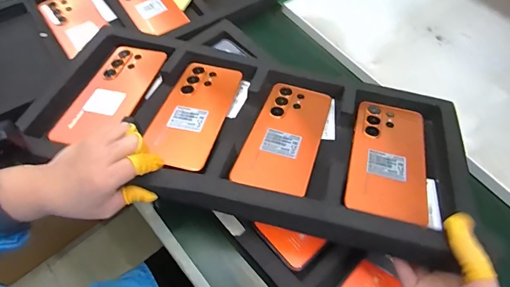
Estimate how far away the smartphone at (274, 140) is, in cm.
38.8
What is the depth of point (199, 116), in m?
0.403
